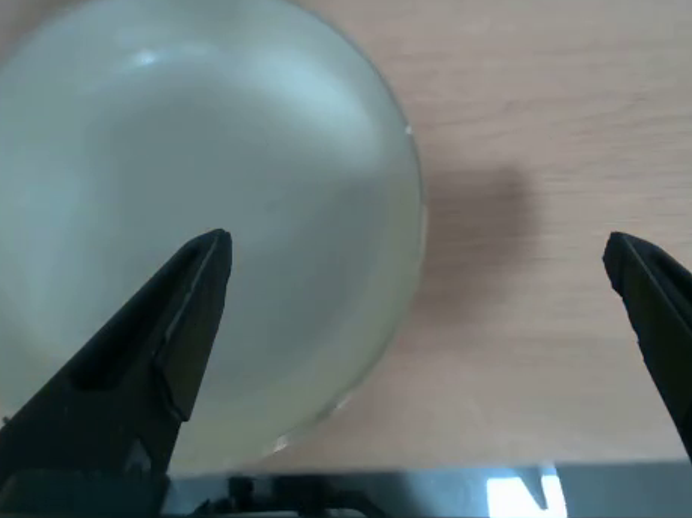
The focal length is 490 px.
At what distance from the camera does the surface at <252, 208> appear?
0.186 metres
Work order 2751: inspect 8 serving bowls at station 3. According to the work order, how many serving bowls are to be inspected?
The work order calls for 8 serving bowls to be inspected.
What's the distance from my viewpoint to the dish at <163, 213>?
0.188 metres
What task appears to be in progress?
Possibly positioning the gripper to grasp something by its rim.
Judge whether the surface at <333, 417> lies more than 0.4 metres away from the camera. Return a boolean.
False
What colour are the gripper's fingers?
The gripper's fingers are black.
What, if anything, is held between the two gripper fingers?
Nothing that can be seen.
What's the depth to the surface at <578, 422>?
0.163 metres
